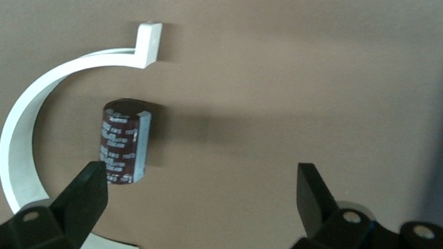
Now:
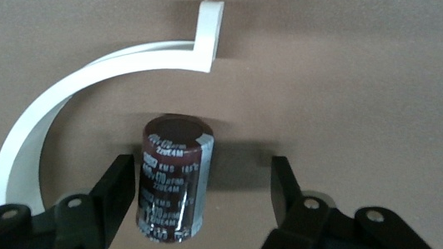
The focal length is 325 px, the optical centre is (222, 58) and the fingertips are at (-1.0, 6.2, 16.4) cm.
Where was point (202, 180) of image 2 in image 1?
[141, 141]
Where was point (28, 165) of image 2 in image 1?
[24, 133]
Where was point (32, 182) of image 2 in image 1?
[26, 146]
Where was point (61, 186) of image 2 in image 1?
[47, 150]
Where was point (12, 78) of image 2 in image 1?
[17, 70]
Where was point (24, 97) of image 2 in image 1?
[25, 83]
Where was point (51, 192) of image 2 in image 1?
[40, 155]
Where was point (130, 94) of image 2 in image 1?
[98, 83]
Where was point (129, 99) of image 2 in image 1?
[97, 86]
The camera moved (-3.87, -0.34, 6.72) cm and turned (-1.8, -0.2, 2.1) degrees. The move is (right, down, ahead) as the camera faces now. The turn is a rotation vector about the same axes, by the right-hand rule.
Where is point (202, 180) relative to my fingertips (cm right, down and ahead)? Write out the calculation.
Match in image 1: (141, 141)
Lens distortion: small
Corrected for the turn = (141, 141) rotated by (1.8, 0.2, -2.1) degrees = (146, 133)
Parallax in x = 146 − 202 = -56 px
Pixels from centre = 146 − 222 = -76 px
Depth = (focal length × move right − pixels from centre × move ahead) / parallax = (325 × (-3.87) − (-76) × 6.72) / (-56) = (-1257.75 − (-510.72)) / (-56) = -747.03 / (-56) = 13.3 cm
Right of the camera = (x − centre x) × depth / focal length = (202 − 222) × 13.3 / 325 = -0.8 cm
Down from the camera = (y − centre y) × depth / focal length = (180 − 58) × 13.3 / 325 = 5.0 cm
From the fingertips = (right, down, depth) − fingertips = (-0.8, 5.0, 13.3) − (-1.0, 6.2, 16.4) = (0.2, -1.2, -3.1) cm
Between the fingers? maybe
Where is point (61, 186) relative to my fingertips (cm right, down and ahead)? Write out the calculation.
Match in image 1: (47, 150)
Lens distortion: small
Corrected for the turn = (47, 150) rotated by (1.8, 0.2, -2.1) degrees = (53, 145)
Parallax in y = 145 − 186 = -41 px
Pixels from centre = 145 − 58 = 87 px
Depth = (focal length × move down − pixels from centre × move ahead) / parallax = (325 × (-0.34) − 87 × 6.72) / (-41) = (-110.5 − 584.64) / (-41) = -695.14 / (-41) = 17.0 cm
Right of the camera = (x − centre x) × depth / focal length = (61 − 222) × 17.0 / 325 = -8.4 cm
Down from the camera = (y − centre y) × depth / focal length = (186 − 58) × 17.0 / 325 = 6.7 cm
From the fingertips = (right, down, depth) − fingertips = (-8.4, 6.7, 17.0) − (-1.0, 6.2, 16.4) = (-7.4, 0.5, 0.6) cm
Between the fingers? no
